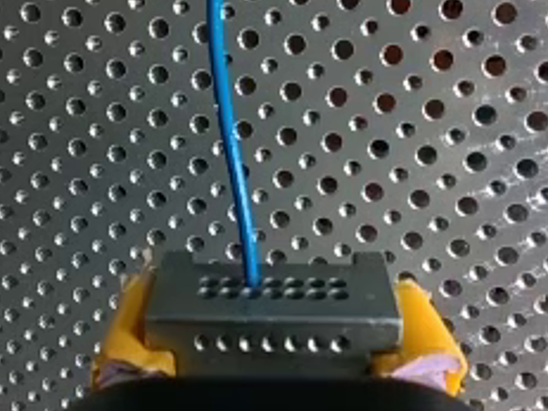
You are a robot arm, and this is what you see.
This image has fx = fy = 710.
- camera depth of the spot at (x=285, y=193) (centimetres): 32.3
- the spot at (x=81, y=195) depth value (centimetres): 34.6
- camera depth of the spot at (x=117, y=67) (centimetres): 32.2
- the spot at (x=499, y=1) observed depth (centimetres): 27.5
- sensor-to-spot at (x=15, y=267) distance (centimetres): 37.0
